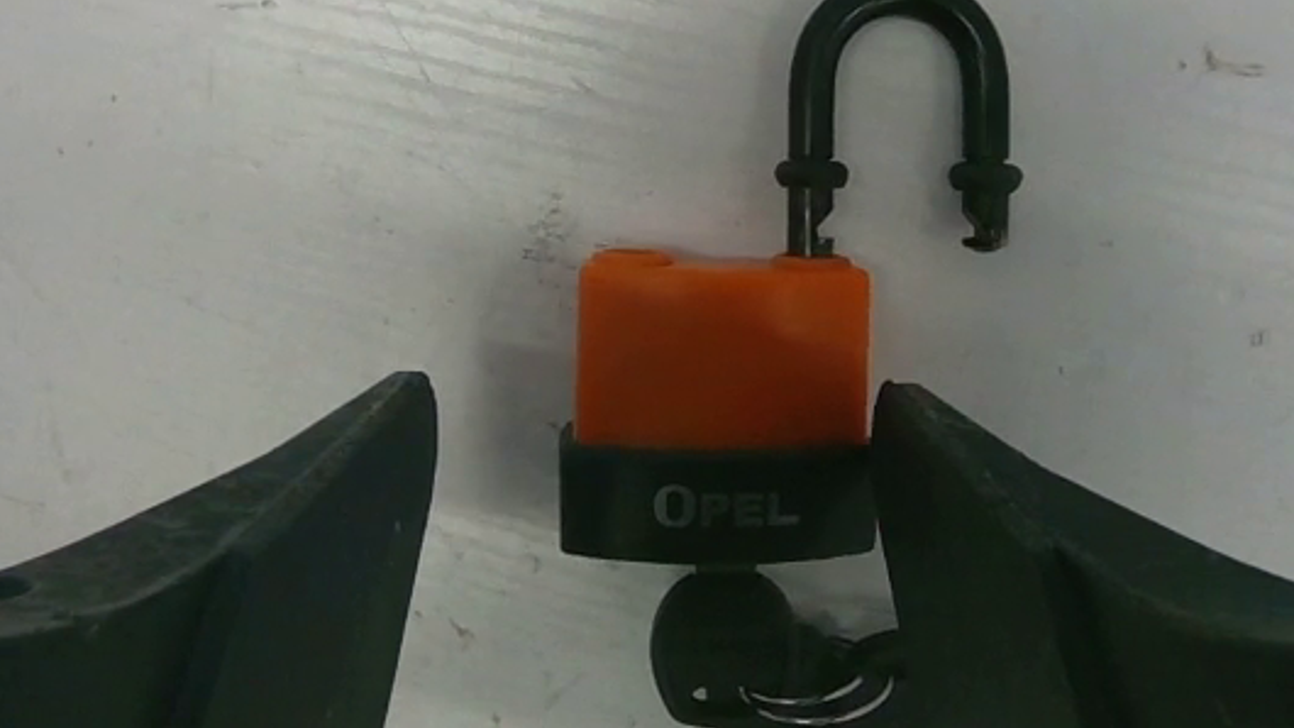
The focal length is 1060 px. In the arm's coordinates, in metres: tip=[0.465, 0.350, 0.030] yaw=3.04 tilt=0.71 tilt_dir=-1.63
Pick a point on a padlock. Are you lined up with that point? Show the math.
Padlock: at (711, 453)
Where the gripper would land if it went straight down: (649, 397)
Error right in the picture ≈ 0.009 m
Error up in the picture ≈ -0.006 m
Picture right, in the arm's axes = (cos(yaw), sin(yaw)) = (cos(3.04), sin(3.04)) = (-0.995, 0.101)
Picture up, in the arm's axes = (-sin(yaw), cos(yaw)) = (-0.101, -0.995)
Move = error right × picture right + error up × picture up = 0.009 × (-0.995, 0.101) + (-0.006) × (-0.101, -0.995) = (-0.008, 0.007) m
Goal = tip + move = (0.465, 0.350) + (-0.008, 0.007) = (0.457, 0.357) m
Distance to move = √((-0.008)² + 0.007²) = 0.011 m
Lined up (within 0.02 m)? 0.011 < 0.02, so yes
